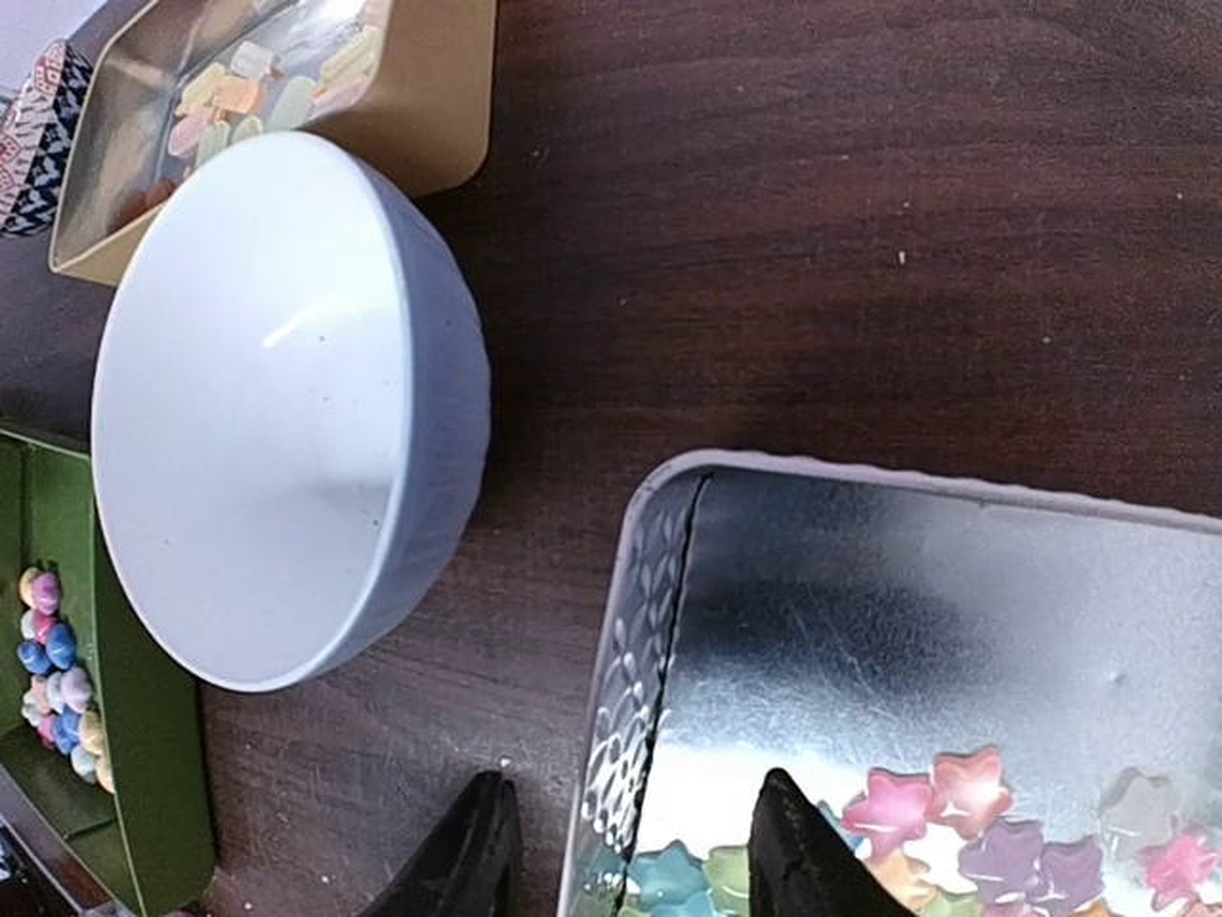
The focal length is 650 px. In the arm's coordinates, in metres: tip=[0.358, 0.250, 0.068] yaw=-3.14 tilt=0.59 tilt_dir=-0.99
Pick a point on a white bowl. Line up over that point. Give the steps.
White bowl: pixel (291, 390)
Spot straight below the gripper: (709, 705)
Offset right in the picture ≈ -0.109 m
Offset up in the picture ≈ 0.079 m
Picture right, in the arm's axes = (cos(yaw), sin(yaw)) = (cos(-3.14), sin(-3.14)) = (-1.000, -0.002)
Picture up, in the arm's axes = (-sin(yaw), cos(yaw)) = (0.002, -1.000)
Move = offset right × picture right + offset up × picture up = -0.109 × (-1.000, -0.002) + 0.079 × (0.002, -1.000) = (0.109, -0.079) m
Target = tip + move = (0.358, 0.250) + (0.109, -0.079) = (0.467, 0.171) m
Length of the move = √(0.109² + (-0.079)²) = 0.135 m
Lined up already (within 0.02 m)? 0.135 ≥ 0.02, so no
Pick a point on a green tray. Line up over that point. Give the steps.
Green tray: pixel (142, 839)
Spot straight below the gripper: (709, 705)
Offset right in the picture ≈ -0.201 m
Offset up in the picture ≈ -0.083 m
Picture right, in the arm's axes = (cos(yaw), sin(yaw)) = (cos(-3.14), sin(-3.14)) = (-1.000, -0.002)
Picture up, in the arm's axes = (-sin(yaw), cos(yaw)) = (0.002, -1.000)
Move = offset right × picture right + offset up × picture up = -0.201 × (-1.000, -0.002) + (-0.083) × (0.002, -1.000) = (0.201, 0.083) m
Target = tip + move = (0.358, 0.250) + (0.201, 0.083) = (0.559, 0.333) m
Length of the move = √(0.201² + 0.083²) = 0.217 m
Lined up already (within 0.02 m)? 0.217 ≥ 0.02, so no
